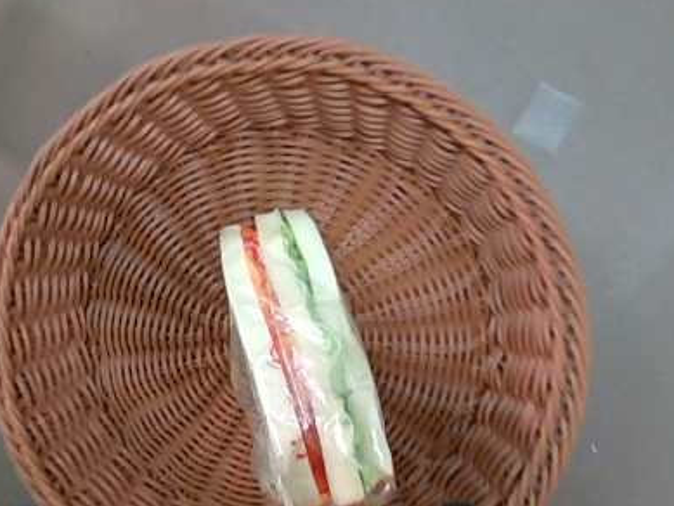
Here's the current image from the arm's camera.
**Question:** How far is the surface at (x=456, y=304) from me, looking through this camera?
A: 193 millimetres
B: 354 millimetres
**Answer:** B

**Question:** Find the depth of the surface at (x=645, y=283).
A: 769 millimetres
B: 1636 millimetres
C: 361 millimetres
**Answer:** C

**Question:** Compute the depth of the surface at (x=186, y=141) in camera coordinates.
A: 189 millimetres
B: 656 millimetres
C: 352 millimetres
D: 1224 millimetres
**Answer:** C

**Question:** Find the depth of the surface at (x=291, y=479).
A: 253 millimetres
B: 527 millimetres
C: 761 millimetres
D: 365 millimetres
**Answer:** A

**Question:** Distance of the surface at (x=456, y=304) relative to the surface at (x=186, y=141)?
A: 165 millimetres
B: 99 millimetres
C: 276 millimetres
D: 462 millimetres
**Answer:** A

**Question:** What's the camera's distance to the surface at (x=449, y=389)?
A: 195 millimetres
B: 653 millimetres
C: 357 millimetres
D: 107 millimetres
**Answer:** C

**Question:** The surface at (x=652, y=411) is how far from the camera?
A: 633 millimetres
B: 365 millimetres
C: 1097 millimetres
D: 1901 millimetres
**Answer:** B

